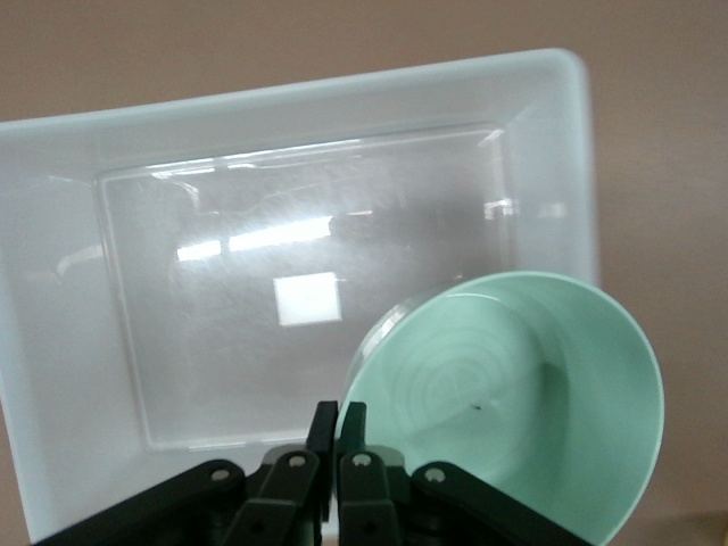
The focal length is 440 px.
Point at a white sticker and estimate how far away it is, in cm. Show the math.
Location: (308, 297)
Edges: (277, 303), (338, 295)
Apparent span = sqrt((338 - 277)^2 + (303 - 295)^2) = 62 px
True span ≈ 4.6 cm
Distance from the camera = focal length * true span / apparent span = 440 * 4.6 / 62 = 32.6 cm
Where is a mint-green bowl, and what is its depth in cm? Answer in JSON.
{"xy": [512, 399], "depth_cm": 19.3}
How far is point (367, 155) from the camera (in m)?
0.31
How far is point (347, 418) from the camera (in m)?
0.14
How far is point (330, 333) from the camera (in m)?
0.33
